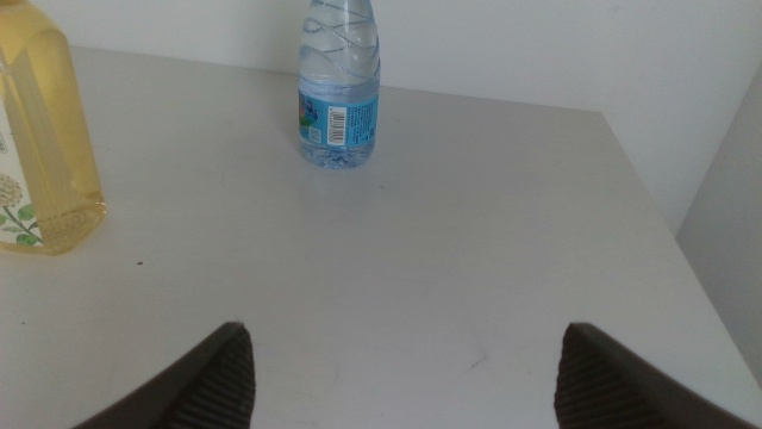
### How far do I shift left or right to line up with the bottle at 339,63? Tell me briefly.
3.7 centimeters left.

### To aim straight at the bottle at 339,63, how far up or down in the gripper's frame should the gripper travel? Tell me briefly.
Approximately 4.1 centimeters up.

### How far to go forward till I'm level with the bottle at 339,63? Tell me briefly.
Looks like 31.0 centimeters.

